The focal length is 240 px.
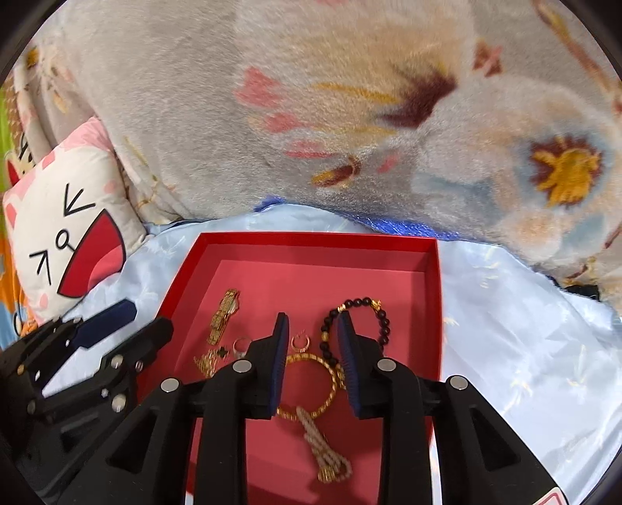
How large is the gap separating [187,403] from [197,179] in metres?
0.284

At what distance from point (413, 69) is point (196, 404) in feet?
0.612

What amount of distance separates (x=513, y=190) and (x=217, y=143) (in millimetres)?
272

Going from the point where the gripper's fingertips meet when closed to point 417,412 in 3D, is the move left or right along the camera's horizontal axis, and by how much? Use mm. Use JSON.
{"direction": "right", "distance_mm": 29}

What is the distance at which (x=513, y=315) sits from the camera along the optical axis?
14.7 centimetres

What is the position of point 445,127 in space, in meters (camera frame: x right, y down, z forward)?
(0.087, -0.088, 0.121)

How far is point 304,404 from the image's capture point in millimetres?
168

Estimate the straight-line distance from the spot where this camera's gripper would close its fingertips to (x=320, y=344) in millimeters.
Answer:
73

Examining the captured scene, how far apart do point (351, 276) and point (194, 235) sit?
0.237 meters

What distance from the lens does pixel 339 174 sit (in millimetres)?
198

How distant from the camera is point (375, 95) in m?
0.122

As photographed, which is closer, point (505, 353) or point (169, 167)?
point (505, 353)

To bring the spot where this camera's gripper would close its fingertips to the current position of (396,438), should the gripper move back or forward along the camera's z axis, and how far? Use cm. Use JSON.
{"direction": "back", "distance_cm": 8.2}

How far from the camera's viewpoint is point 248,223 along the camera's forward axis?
0.916 feet

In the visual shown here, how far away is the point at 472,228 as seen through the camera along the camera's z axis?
17.9cm

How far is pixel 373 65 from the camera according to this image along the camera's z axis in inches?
4.06

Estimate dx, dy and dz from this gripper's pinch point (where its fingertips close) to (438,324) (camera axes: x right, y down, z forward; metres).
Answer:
(0.083, 0.006, 0.011)

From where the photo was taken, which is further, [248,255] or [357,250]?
[248,255]

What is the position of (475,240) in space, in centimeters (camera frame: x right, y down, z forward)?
(15.0, -1.9, 18.3)

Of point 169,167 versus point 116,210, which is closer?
point 169,167

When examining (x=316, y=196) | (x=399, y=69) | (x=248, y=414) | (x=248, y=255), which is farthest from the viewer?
(x=248, y=255)

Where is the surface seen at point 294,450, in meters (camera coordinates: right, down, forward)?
(-0.014, 0.149, 0.146)

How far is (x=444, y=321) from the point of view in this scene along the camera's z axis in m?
0.175

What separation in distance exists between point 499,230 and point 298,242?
187 millimetres

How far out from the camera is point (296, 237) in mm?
219

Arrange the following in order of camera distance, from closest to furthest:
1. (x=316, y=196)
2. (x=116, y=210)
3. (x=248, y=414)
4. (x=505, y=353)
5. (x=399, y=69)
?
(x=248, y=414), (x=399, y=69), (x=505, y=353), (x=316, y=196), (x=116, y=210)

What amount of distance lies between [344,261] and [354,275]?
17 mm
